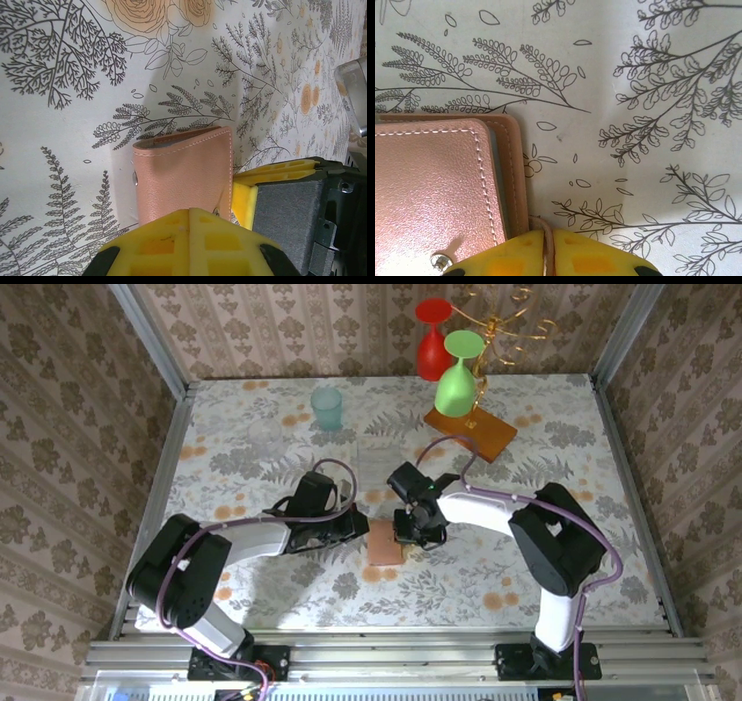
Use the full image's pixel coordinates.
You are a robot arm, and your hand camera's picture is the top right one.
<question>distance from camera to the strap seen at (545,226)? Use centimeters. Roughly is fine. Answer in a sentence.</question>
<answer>I'd say 9 centimeters.</answer>
